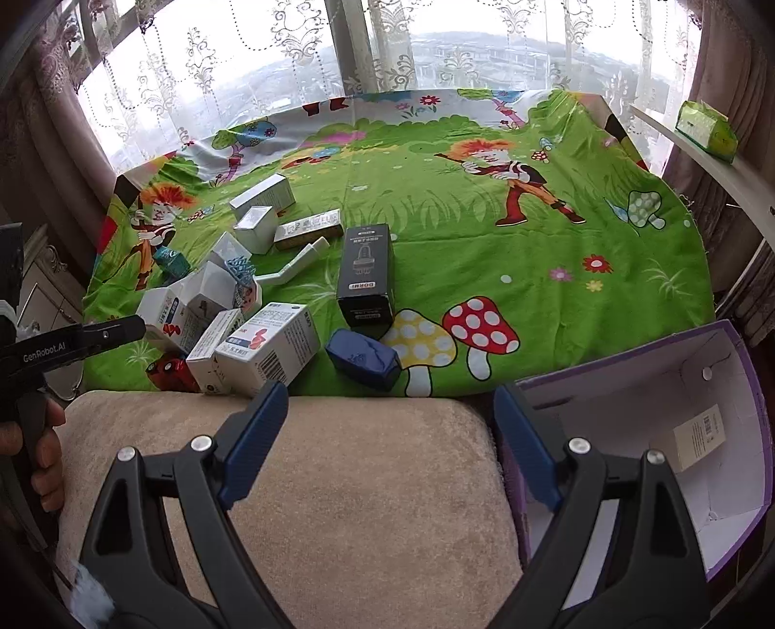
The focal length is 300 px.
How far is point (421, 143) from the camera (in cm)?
46.6
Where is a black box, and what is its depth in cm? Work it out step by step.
Position in the image: (364, 293)
Edges: (338, 278), (392, 276)
Apparent size = sqrt((392 - 338)**2 + (278 - 276)**2) = 54 px
True size ~ 4.1 cm
Depth = focal length * true size / apparent size = 300 * 4.1 / 54 = 22.8 cm
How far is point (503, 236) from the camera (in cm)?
28.9
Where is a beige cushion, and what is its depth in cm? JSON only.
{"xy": [375, 516], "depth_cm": 10.5}
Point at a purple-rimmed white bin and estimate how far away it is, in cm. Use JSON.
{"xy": [620, 400], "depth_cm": 22.2}
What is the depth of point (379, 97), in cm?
55.3
